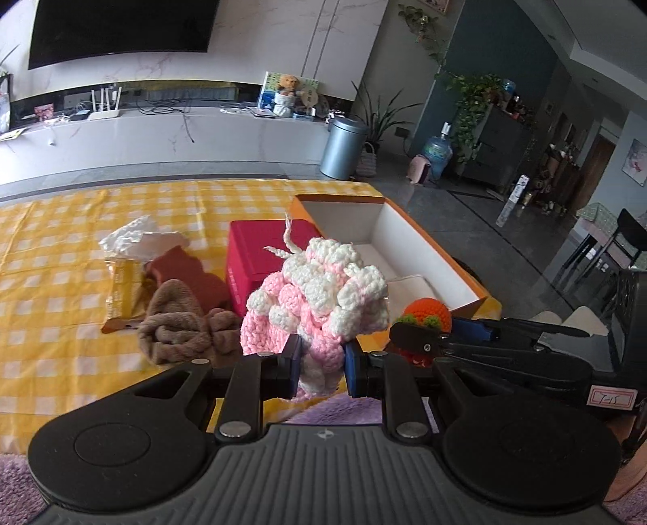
Operator: How far does the yellow checked cloth located at (x=73, y=258) sit from pixel (x=197, y=66)? (Unit: m)
Robot: 1.70 metres
Operator: how far away is pixel (x=197, y=66) from the camera in this shot
(Unit: m)
Robot: 1.46 metres
Operator: I'm checking: pixel (x=358, y=148) further than 4.2 metres from the camera? Return a boolean.
Robot: false
Operator: whats closer to the camera the yellow checked cloth located at (x=73, y=258) or the brown towel located at (x=177, y=322)
Robot: the brown towel
Operator: From where this photo was taken, how far away is pixel (x=495, y=200)? (Unit: m)
Robot: 2.99 metres
Operator: Depth ordering question: pixel (x=394, y=210) in front of pixel (x=353, y=293) relative to the camera? Return a boolean.
Robot: false
Operator: Let me know whether pixel (x=424, y=81) is farther from the camera than 4 metres. Return a boolean.
Robot: false
Operator: what is distance of pixel (x=568, y=256) to the camera
(Unit: m)
Robot: 2.54 metres
